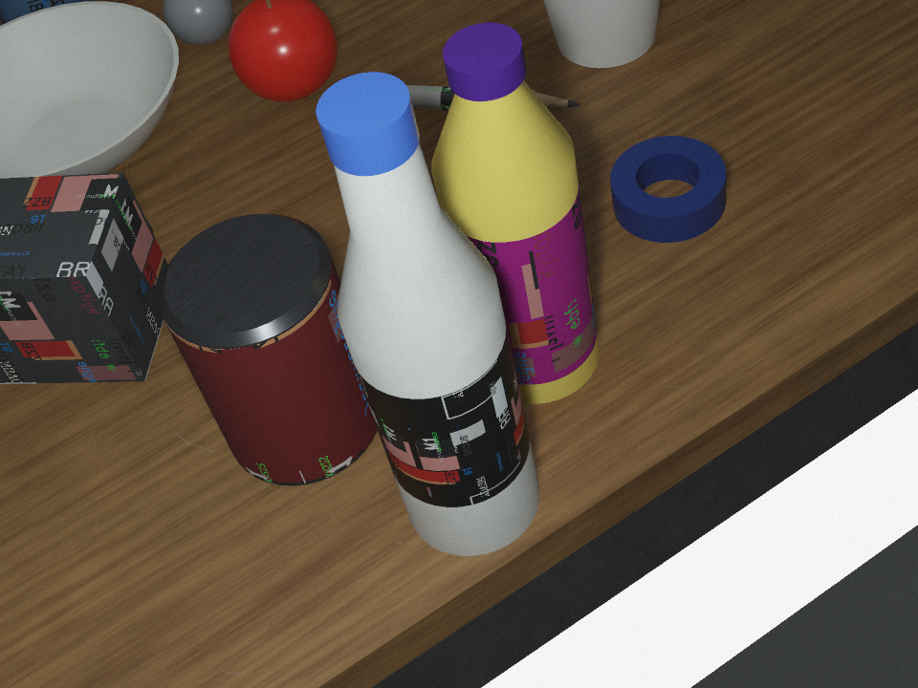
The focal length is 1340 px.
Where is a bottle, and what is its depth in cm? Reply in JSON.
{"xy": [518, 208], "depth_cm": 52.4}
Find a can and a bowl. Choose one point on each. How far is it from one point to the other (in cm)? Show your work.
Can: pixel (269, 346), depth ≈ 53.5 cm
Bowl: pixel (81, 87), depth ≈ 82.1 cm
Offset across the image ≈ 22.3 cm
Depth offset = 82.1 - 53.5 = 28.6 cm
Distance = √(offset across the image² + depth offset²) = √(22.3² + 28.6²) = 36.3 cm
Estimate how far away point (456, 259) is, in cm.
46.3
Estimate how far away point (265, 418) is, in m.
0.569
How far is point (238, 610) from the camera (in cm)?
57.9
